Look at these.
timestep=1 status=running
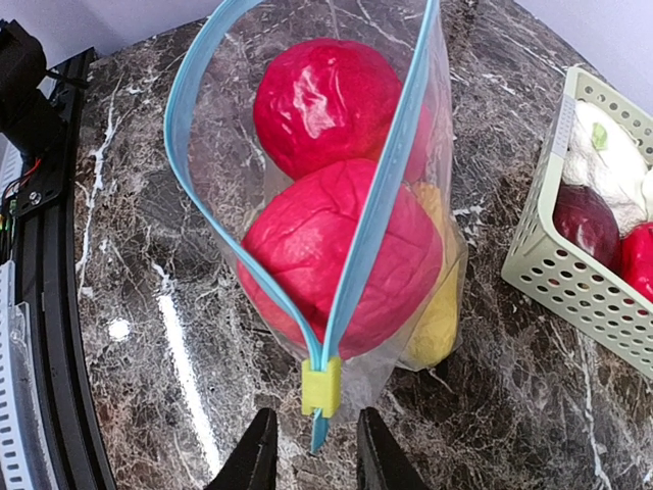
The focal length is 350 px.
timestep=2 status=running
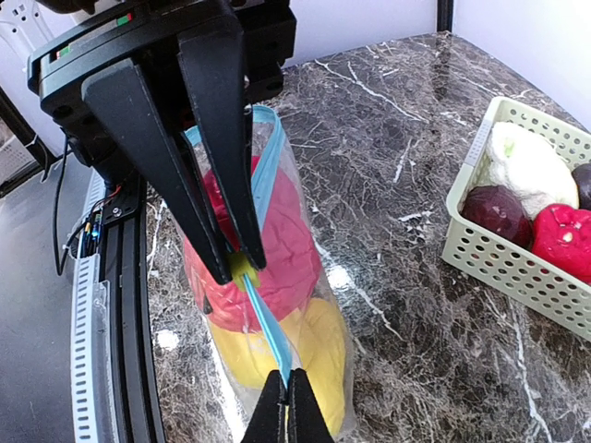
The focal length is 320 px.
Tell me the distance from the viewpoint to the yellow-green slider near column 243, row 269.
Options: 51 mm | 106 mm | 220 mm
106 mm

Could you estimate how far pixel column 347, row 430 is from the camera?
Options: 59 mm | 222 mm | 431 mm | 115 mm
222 mm

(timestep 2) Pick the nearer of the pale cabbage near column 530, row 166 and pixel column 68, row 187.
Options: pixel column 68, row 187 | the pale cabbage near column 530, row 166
the pale cabbage near column 530, row 166

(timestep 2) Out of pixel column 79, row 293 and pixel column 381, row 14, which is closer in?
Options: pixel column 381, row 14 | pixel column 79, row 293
pixel column 79, row 293

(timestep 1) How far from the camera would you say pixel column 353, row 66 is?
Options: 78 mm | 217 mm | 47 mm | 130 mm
130 mm

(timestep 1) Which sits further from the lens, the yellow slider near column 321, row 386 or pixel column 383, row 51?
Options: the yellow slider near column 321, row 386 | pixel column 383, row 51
pixel column 383, row 51

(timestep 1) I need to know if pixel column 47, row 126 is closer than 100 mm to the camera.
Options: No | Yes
No

